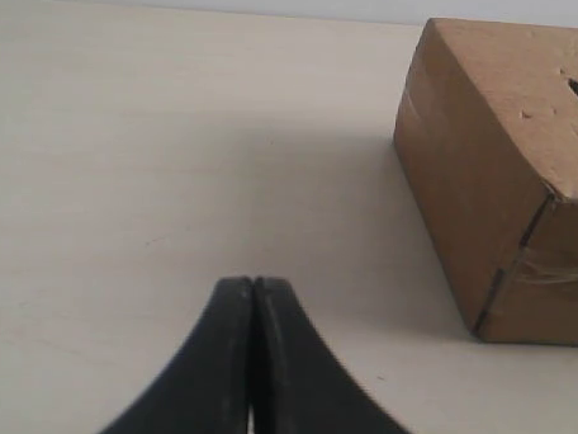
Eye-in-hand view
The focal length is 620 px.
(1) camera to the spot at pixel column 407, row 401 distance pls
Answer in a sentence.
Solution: Its depth is about 32 centimetres.
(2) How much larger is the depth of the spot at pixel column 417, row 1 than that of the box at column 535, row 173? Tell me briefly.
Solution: By about 38 centimetres.
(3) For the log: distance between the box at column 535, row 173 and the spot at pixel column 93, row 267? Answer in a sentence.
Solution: I get 24 centimetres.
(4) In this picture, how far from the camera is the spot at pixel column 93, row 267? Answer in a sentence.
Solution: I'd estimate 35 centimetres.
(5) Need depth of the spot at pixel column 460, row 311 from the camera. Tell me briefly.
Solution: Somewhere near 37 centimetres.
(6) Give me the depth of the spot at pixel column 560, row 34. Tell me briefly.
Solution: Roughly 43 centimetres.
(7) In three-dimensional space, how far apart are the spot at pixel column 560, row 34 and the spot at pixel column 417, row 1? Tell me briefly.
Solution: About 27 centimetres, straight-line.
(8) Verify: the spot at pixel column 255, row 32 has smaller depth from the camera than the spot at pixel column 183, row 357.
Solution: no
